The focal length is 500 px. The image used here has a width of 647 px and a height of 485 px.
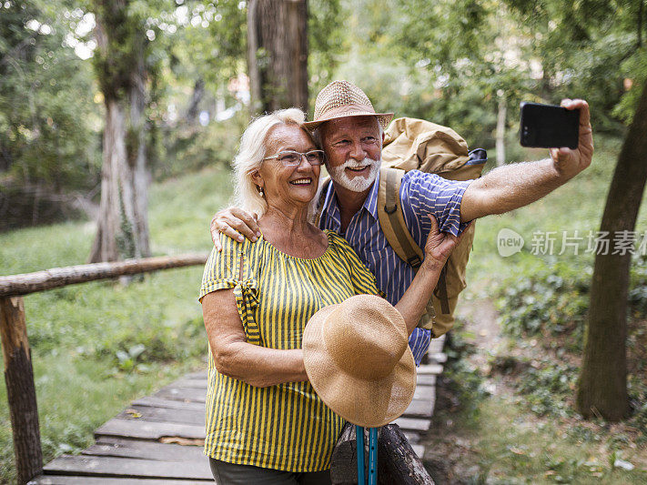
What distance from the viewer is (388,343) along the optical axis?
142 centimetres

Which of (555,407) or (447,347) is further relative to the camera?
(447,347)

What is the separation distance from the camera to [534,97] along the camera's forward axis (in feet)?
18.6

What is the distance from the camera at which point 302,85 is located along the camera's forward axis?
4619mm

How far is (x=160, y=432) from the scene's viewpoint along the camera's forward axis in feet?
11.7

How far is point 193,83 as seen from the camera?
20.3 m

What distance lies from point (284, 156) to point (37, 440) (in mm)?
2661

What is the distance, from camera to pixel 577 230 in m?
8.88

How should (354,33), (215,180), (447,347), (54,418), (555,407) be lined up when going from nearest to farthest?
(54,418) < (555,407) < (447,347) < (354,33) < (215,180)

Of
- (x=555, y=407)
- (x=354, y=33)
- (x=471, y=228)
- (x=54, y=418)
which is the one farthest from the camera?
(x=354, y=33)

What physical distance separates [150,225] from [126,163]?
7812 millimetres

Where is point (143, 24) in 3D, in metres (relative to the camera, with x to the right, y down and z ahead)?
(-3.25, -3.94, 9.03)

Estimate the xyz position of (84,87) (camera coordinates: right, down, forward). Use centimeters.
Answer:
(-399, -258, 838)

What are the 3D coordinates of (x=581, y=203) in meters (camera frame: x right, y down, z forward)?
(6.14, -0.93, 11.69)

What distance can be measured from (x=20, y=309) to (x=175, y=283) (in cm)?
607

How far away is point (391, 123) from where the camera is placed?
255 cm

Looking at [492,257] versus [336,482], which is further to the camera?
[492,257]

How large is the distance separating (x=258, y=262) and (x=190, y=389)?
311 centimetres

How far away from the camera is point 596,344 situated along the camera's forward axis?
4648 millimetres

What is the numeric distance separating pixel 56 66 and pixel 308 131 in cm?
633

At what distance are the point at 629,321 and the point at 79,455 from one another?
5686mm

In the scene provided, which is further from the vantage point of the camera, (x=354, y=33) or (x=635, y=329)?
(x=354, y=33)

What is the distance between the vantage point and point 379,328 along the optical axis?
143cm
